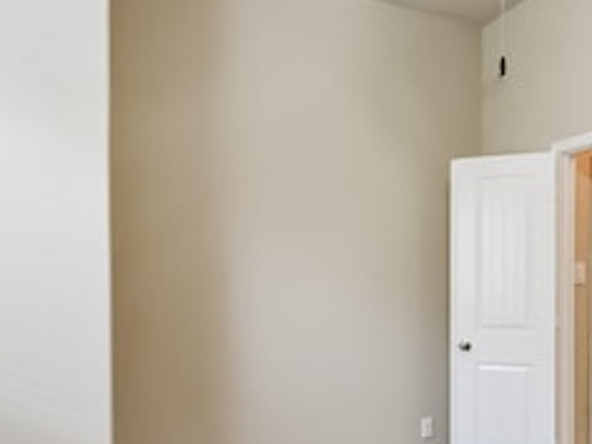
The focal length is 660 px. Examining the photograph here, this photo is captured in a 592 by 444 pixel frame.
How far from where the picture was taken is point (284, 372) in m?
3.82

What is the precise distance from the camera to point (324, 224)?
3972 mm

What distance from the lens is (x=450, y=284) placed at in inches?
159

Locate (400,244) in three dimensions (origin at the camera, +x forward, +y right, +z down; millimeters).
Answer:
(4100, 674, 147)

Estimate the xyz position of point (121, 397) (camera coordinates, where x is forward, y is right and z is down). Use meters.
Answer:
(3.54, -0.81, 0.89)

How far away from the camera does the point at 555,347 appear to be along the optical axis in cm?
346

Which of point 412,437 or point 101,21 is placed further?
point 412,437

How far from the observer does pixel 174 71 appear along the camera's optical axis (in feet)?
12.4

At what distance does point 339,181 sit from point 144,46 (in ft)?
3.97

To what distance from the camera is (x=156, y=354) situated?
3609 mm

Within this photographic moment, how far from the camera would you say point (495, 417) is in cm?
363

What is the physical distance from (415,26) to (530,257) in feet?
5.49

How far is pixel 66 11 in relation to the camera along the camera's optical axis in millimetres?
2948

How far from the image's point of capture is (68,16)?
2.95 m

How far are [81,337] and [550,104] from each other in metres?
2.72

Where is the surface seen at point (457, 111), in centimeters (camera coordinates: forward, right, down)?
(434, 110, -72)

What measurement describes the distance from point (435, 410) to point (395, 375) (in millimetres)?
374

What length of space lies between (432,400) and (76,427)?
2129 mm

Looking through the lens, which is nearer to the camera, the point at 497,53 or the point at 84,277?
the point at 84,277

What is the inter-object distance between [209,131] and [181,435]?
160 centimetres

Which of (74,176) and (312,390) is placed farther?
(312,390)
